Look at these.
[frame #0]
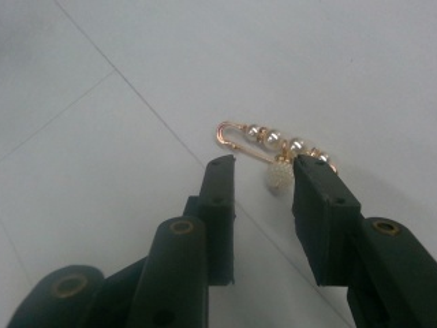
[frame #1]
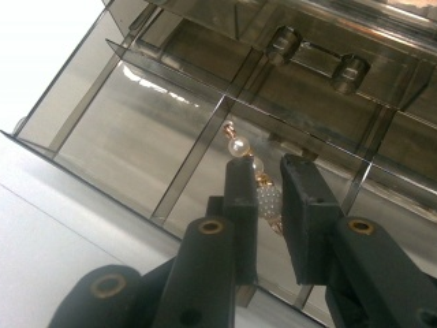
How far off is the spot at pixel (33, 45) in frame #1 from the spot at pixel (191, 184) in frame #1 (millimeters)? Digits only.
166

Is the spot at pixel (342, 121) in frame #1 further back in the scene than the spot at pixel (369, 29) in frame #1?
Yes.

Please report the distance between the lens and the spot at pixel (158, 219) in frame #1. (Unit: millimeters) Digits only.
178

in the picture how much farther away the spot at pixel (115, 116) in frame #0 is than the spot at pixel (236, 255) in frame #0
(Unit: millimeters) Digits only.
37

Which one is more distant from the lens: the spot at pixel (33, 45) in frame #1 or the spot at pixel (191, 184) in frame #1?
spot at pixel (33, 45) in frame #1

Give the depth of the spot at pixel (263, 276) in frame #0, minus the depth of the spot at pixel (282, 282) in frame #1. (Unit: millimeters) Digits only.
-42

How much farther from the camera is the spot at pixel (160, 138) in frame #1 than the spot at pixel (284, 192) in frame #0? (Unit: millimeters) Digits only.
69

